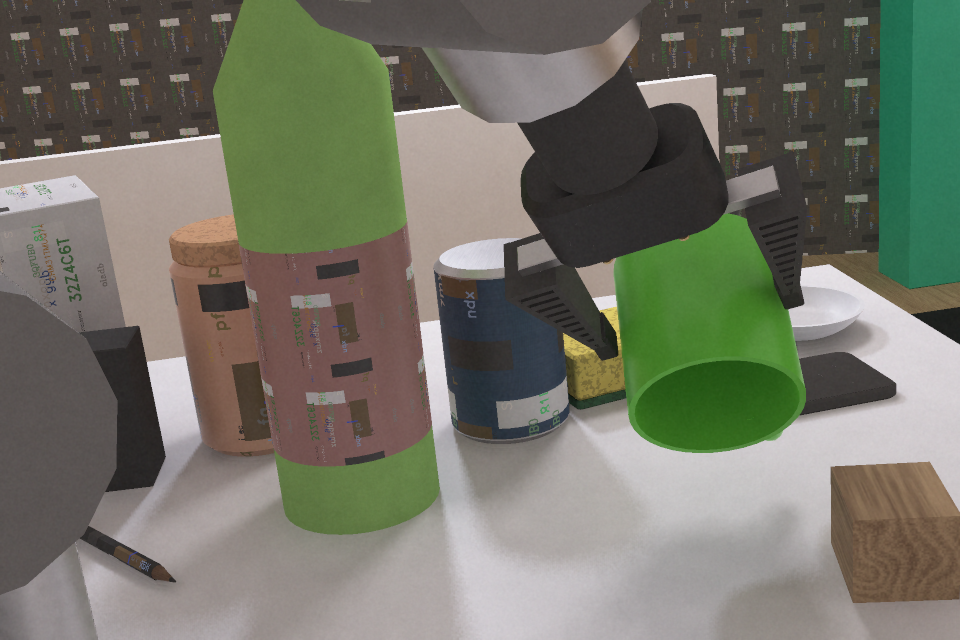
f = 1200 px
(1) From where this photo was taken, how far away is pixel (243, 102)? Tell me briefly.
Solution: Around 56.6 cm.
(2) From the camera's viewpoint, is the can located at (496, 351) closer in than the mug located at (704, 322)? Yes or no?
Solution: no
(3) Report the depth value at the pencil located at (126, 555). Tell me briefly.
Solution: Estimated at 62.0 cm.
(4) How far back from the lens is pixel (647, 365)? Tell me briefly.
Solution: Roughly 54.4 cm.
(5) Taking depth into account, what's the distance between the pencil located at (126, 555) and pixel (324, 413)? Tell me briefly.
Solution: Around 12.8 cm, point to point.
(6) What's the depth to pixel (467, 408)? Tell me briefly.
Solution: I'd estimate 71.9 cm.
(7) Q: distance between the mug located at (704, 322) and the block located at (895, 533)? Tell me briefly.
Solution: Best guess: 12.1 cm.
